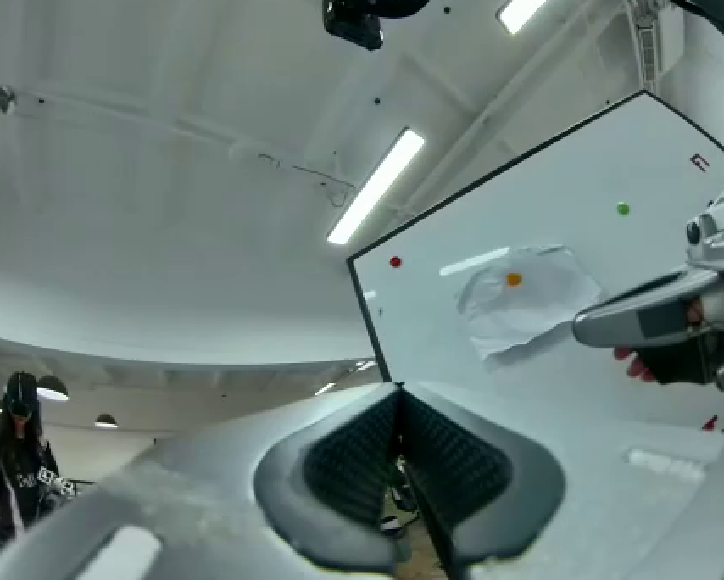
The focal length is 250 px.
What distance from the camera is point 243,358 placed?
9.227ft

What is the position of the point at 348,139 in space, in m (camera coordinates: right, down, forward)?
(-0.169, -1.541, 2.372)

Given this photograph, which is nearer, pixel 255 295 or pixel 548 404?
pixel 548 404

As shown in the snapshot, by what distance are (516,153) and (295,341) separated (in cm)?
385.2

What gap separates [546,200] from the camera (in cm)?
52.6

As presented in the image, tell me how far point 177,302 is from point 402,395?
3221mm

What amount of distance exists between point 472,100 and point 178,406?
6.77 meters

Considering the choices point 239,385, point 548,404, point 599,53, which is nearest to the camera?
point 548,404

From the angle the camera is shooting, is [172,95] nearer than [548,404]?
No

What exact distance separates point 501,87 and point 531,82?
14.40 inches

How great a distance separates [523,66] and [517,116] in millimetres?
587

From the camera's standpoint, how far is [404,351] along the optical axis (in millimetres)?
618

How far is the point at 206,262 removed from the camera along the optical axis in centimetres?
297.8

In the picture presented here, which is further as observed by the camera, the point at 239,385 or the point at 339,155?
the point at 239,385

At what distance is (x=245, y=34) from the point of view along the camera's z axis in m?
1.40

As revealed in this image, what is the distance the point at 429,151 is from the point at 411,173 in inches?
13.85

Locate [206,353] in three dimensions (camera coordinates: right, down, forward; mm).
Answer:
(-1650, 704, 2561)

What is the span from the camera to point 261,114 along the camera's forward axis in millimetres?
2012

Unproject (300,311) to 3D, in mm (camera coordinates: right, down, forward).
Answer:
(-865, 309, 3658)

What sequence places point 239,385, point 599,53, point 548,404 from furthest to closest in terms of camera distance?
point 239,385 → point 599,53 → point 548,404

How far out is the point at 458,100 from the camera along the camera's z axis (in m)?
2.13

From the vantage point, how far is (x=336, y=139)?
2.35 metres

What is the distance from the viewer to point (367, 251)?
2.564 feet
